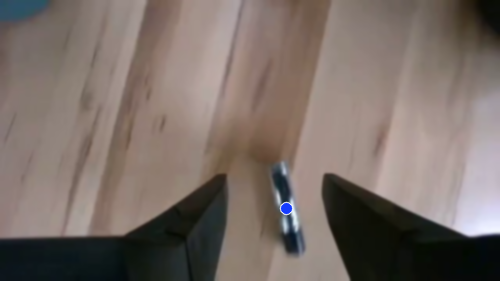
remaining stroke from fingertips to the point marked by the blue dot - 0.6cm
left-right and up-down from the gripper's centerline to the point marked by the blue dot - 0.5cm to the right and 1.7cm down
